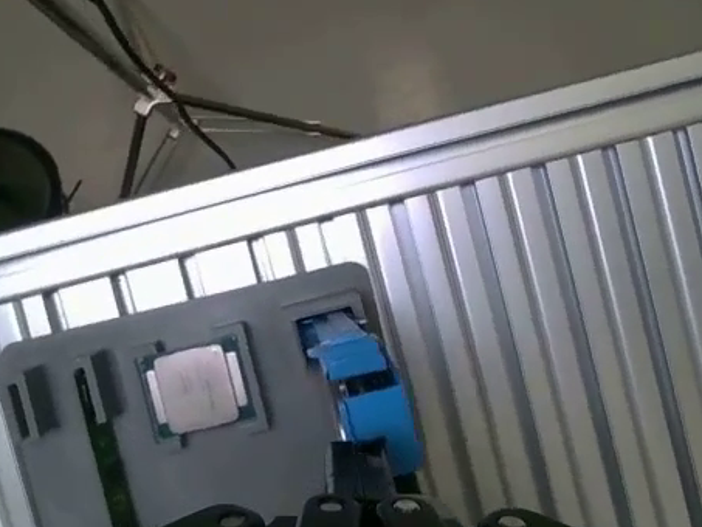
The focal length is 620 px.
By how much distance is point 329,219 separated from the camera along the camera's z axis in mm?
345

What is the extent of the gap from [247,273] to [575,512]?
0.226m

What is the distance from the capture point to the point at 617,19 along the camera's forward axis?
1.210 meters

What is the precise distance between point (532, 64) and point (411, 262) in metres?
0.977

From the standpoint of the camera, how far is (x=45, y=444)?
1.036 feet

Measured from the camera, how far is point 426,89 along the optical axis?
1.176m

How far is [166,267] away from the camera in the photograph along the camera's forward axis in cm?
33.6

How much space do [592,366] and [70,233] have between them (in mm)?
300

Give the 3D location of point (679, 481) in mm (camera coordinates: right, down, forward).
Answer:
(182, 121, 351)

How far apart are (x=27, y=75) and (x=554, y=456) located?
1.148 meters

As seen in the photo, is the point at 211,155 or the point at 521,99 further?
the point at 211,155

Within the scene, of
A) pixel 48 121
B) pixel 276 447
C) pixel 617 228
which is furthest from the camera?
pixel 48 121

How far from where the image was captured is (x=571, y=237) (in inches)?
13.95

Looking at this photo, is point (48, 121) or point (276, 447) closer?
point (276, 447)

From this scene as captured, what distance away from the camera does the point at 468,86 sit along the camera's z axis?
1183 millimetres

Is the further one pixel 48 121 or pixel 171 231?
pixel 48 121

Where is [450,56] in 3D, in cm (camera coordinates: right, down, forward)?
(18.6, -39.0, 118.2)

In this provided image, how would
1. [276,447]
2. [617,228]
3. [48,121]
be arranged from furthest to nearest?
1. [48,121]
2. [617,228]
3. [276,447]

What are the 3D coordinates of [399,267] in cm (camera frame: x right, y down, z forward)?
(2.6, 0.2, 34.6)

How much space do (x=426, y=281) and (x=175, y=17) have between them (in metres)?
0.997

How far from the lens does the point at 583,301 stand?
1.157 ft

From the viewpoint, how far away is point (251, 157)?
1.129m

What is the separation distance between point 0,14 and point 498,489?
122.6 centimetres
